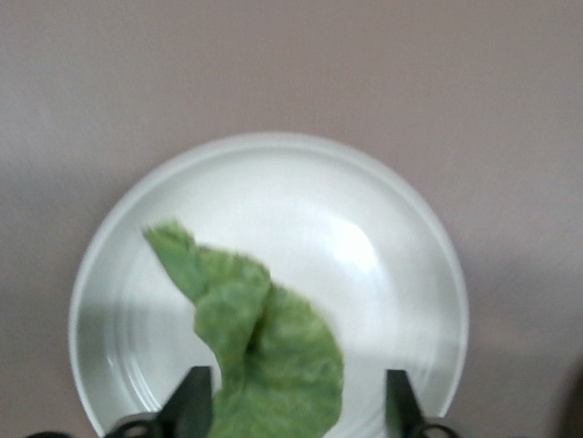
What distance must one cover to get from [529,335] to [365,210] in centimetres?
13.0

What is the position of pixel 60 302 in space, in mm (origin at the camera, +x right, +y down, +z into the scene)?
(-121, 44, 243)

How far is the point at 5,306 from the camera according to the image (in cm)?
24.1

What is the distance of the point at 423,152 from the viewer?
0.821 feet

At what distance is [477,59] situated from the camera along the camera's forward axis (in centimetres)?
25.1

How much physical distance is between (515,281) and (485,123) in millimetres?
95

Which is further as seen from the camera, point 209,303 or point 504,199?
point 504,199

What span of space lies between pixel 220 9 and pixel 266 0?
0.025 m

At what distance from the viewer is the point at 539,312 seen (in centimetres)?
25.7

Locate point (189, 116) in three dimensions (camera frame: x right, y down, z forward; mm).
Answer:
(-54, -54, 244)

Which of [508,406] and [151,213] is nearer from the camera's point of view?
[151,213]

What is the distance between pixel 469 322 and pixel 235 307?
137 mm

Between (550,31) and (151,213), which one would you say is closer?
(151,213)

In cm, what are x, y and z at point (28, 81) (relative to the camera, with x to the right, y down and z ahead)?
(-13.3, -7.0, 23.9)

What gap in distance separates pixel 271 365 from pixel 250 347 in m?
0.014

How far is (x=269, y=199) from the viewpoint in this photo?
0.239 m

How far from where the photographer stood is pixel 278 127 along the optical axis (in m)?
0.246

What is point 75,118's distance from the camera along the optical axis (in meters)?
0.241

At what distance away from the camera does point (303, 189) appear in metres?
0.238

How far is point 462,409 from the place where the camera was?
0.839 feet

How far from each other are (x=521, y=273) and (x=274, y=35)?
0.197 metres
